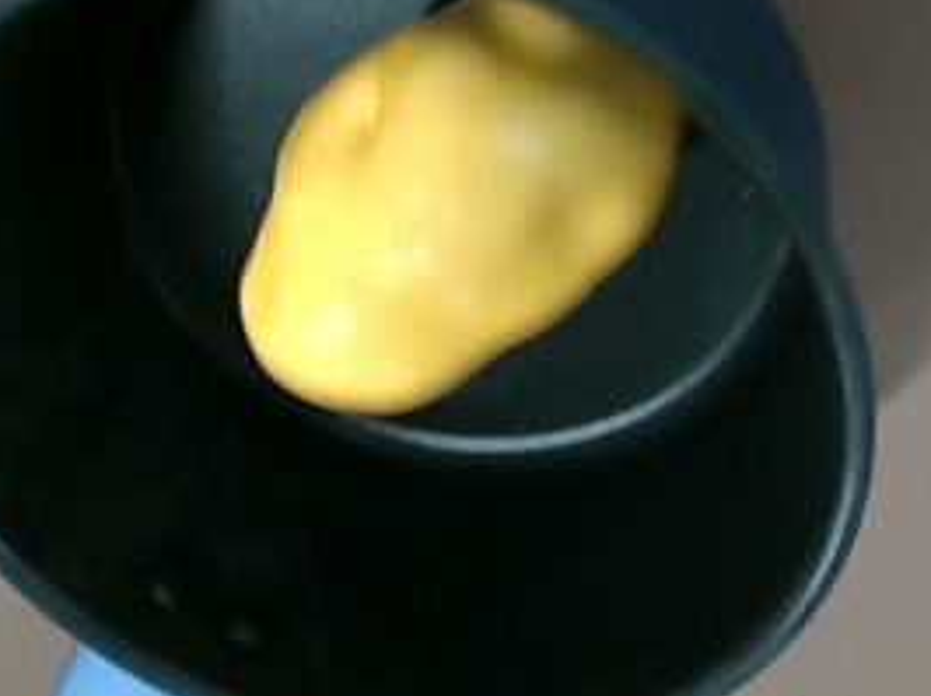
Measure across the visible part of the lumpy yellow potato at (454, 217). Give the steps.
Actual span ≈ 5.9 cm
Edge pixels: (329, 80), (553, 325)
Span in pixels = √((553 - 329)² + (325 - 80)²) = 332 px
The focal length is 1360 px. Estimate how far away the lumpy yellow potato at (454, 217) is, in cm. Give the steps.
Distance from the camera = focal length × actual span / span in pixels = 1360 × 5.9 / 332 = 24.2 cm
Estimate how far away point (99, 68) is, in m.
0.29
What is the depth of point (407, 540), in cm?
31.0
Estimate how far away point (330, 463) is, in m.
0.33
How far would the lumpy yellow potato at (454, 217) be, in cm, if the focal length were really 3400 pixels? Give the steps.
Distance from the camera = focal length × actual span / span in pixels = 3400 × 5.9 / 332 = 60.4 cm
